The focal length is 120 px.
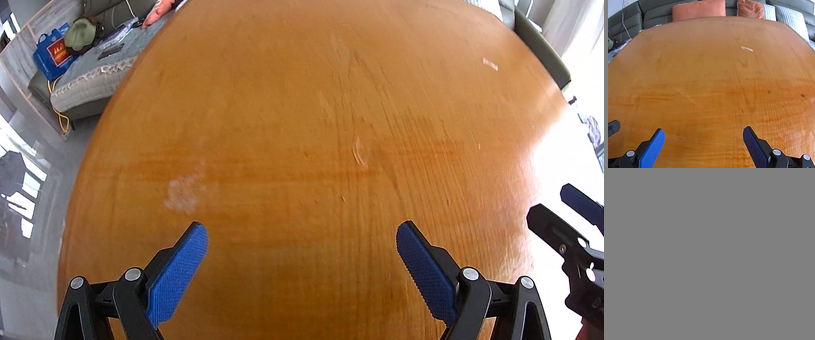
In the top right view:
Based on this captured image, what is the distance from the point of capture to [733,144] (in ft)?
0.39

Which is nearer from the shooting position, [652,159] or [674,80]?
[652,159]

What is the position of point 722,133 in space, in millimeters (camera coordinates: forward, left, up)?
(128, -13, -58)

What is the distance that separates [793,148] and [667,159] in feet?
0.52

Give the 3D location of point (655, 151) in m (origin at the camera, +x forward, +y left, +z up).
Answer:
(0.077, 0.047, -0.055)

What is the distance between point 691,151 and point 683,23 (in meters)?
0.47

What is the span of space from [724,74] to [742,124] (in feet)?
0.30

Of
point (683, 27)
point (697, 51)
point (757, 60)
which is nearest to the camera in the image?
point (757, 60)

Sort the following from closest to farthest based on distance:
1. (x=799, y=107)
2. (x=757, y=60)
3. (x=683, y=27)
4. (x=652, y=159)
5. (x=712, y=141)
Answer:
(x=652, y=159), (x=712, y=141), (x=799, y=107), (x=757, y=60), (x=683, y=27)

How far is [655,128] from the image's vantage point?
0.13m

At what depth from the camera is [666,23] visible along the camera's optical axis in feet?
1.57

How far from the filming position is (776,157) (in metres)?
0.06

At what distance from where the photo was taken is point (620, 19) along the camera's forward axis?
3.764 ft

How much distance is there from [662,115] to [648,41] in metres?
0.32

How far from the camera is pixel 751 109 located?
5.91 inches

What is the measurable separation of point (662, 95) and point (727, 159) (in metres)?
0.13

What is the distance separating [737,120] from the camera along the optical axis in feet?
0.46

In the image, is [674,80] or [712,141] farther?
[674,80]

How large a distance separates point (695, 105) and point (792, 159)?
0.13 meters

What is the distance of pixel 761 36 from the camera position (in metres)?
0.30

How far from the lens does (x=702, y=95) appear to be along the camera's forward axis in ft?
0.54

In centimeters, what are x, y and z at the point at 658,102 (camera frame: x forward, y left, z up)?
(16.3, 8.0, -2.6)

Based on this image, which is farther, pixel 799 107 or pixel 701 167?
pixel 799 107
